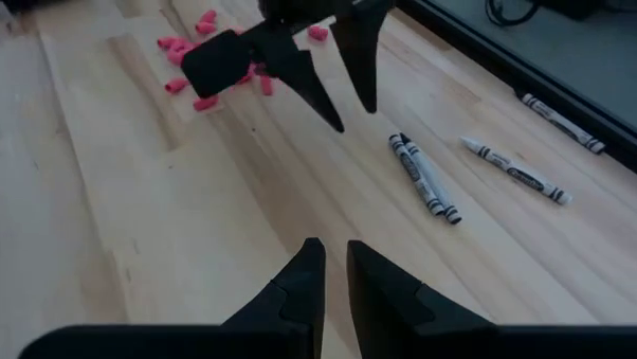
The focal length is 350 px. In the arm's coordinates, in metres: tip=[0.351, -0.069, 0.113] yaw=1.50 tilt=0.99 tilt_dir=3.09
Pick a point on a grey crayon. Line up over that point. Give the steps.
Grey crayon: at (425, 192)
Going straight down, the gripper lands at: (329, 343)
Error right in the image ≈ 0.076 m
Error up in the image ≈ 0.106 m
Image right, in the arm's axes = (cos(yaw), sin(yaw)) = (cos(1.50), sin(1.50)) = (0.071, 0.997)
Image up, in the arm's axes = (-sin(yaw), cos(yaw)) = (-0.997, 0.071)
Move = error right × image right + error up × image up = 0.076 × (0.071, 0.997) + 0.106 × (-0.997, 0.071) = (-0.100, 0.083) m
Target = tip + move = (0.351, -0.069) + (-0.100, 0.083) = (0.251, 0.014) m
Length of the move = √((-0.100)² + 0.083²) = 0.130 m
Lined up before the move (within 0.02 m)? 0.130 ≥ 0.02, so no
